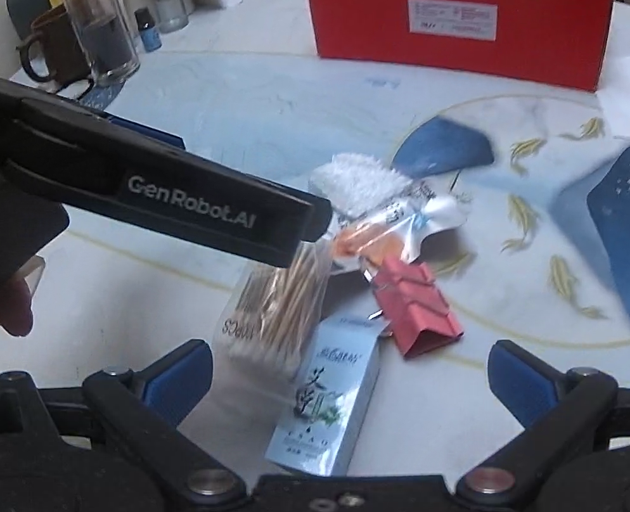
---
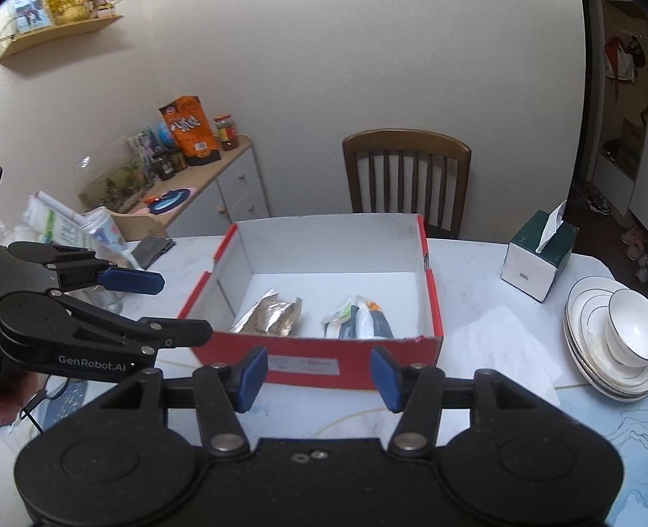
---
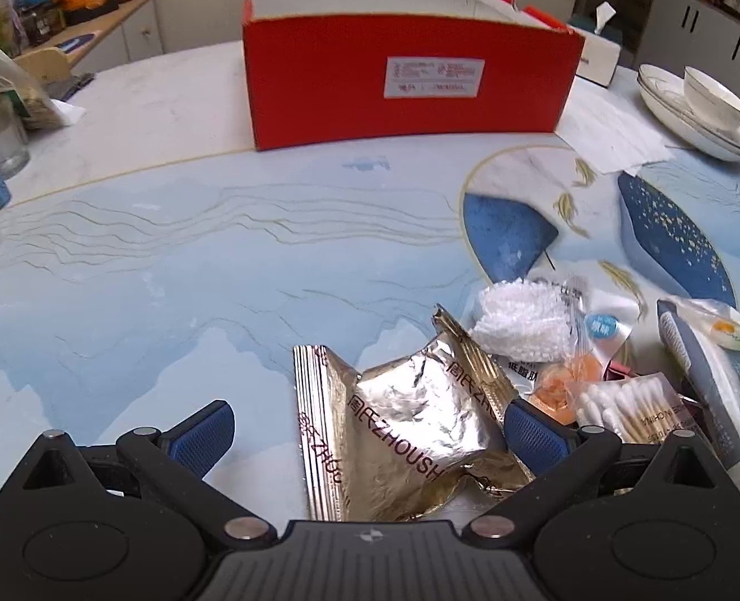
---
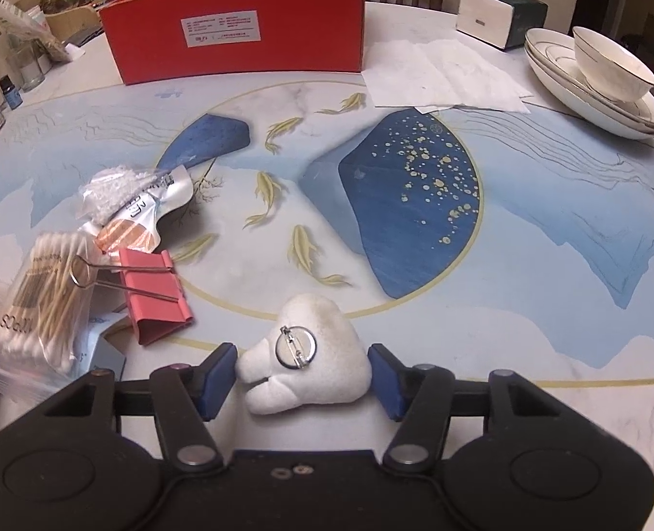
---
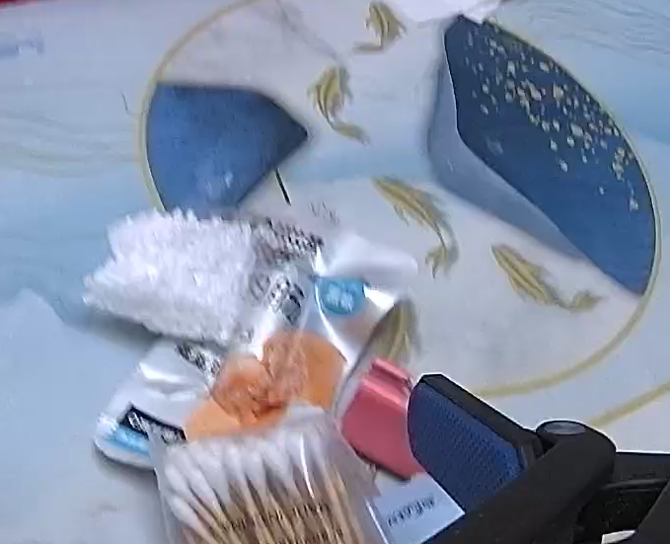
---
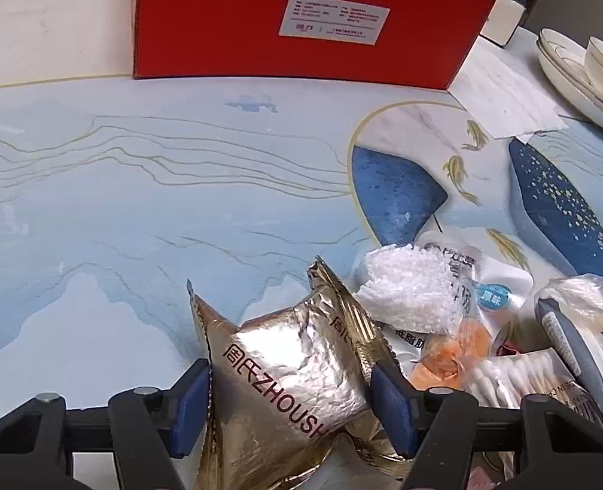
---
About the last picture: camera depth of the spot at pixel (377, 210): 26.8 cm
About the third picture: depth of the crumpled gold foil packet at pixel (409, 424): 14.4 cm
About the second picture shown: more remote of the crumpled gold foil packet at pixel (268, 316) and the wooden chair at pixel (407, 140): the wooden chair
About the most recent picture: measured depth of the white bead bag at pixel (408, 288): 20.4 cm
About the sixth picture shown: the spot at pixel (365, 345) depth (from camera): 14.9 cm
